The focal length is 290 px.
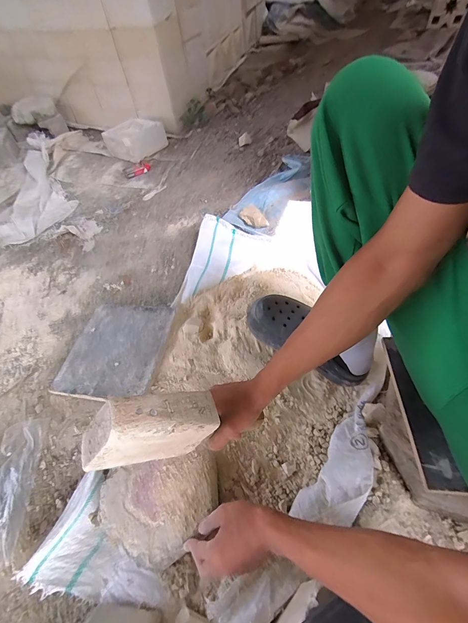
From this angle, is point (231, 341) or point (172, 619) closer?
point (172, 619)

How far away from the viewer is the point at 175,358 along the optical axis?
25.77 inches

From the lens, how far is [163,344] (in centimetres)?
68.1

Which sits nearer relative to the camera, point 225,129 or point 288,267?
point 288,267

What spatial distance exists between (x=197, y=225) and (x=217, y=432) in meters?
0.726

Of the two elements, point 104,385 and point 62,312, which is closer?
point 104,385

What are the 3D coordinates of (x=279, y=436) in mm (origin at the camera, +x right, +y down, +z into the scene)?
(88, 241, 575)

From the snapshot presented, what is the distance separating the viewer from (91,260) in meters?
0.899

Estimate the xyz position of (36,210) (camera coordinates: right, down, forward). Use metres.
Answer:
(-0.699, -0.361, 1.019)

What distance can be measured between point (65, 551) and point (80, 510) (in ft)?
0.183

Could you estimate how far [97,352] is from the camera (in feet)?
2.291

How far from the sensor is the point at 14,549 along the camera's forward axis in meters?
0.504

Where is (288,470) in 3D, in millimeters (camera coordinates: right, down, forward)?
(99, 289, 543)

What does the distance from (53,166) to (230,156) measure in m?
0.762

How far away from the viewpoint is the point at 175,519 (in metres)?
0.469

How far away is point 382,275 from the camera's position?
1.107 feet

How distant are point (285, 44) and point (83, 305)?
7.193ft

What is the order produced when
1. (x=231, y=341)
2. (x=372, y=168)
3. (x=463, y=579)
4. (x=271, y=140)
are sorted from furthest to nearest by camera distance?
1. (x=271, y=140)
2. (x=231, y=341)
3. (x=372, y=168)
4. (x=463, y=579)

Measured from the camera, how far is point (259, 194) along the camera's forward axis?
991mm

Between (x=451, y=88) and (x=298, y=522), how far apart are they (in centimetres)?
46.1

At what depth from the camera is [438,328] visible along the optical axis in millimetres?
350

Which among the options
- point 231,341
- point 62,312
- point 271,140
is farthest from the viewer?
point 271,140

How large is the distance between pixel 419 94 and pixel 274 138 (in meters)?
1.055
